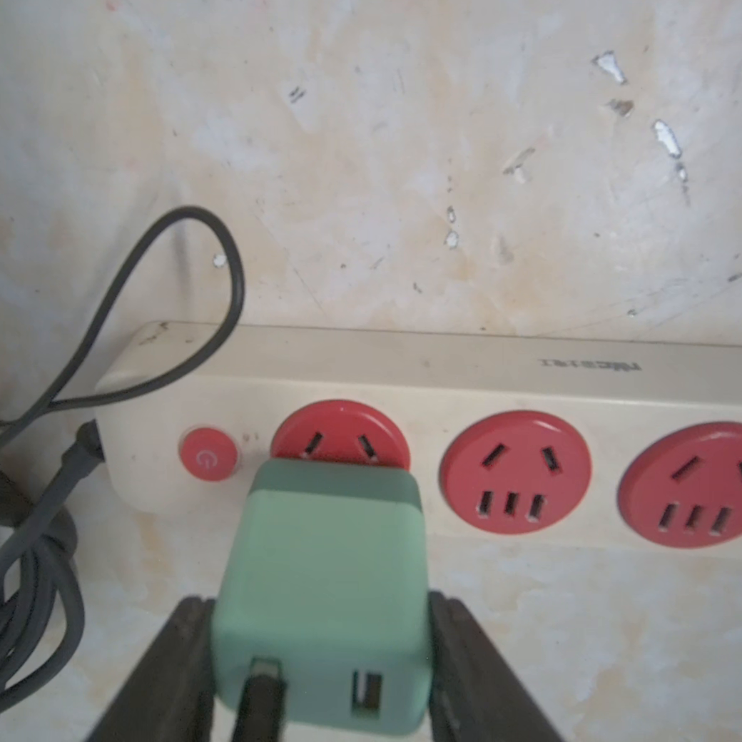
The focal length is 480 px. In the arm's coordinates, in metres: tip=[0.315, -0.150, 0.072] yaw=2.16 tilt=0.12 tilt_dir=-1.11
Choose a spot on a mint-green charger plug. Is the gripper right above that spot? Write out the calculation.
Mint-green charger plug: pixel (327, 554)
Where the gripper would land: (305, 608)
Offset right in the image ≈ 0.004 m
Offset up in the image ≈ 0.012 m
Image right, in the arm's axes = (cos(yaw), sin(yaw)) = (cos(2.16), sin(2.16)) = (-0.556, 0.831)
Image up, in the arm's axes = (-sin(yaw), cos(yaw)) = (-0.831, -0.556)
Move = offset right × image right + offset up × image up = 0.004 × (-0.556, 0.831) + 0.012 × (-0.831, -0.556) = (-0.012, -0.003) m
Goal = tip + move = (0.315, -0.150) + (-0.012, -0.003) = (0.303, -0.153) m
Length of the move = √((-0.012)² + (-0.003)²) = 0.012 m
Lined up (within 0.02 m)? 0.012 < 0.02, so yes
